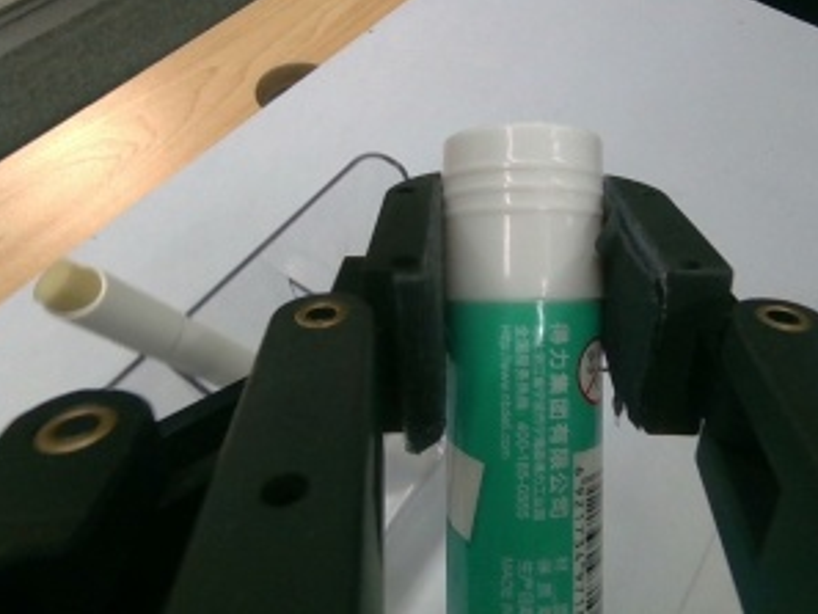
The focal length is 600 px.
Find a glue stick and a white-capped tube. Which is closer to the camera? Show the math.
Glue stick: pixel (521, 169), depth ≈ 9.6 cm
White-capped tube: pixel (78, 293), depth ≈ 12.3 cm
Compare the depths: 9.6 < 12.3
Answer: glue stick
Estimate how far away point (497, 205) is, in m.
0.096
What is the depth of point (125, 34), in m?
1.301
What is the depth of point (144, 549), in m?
0.061
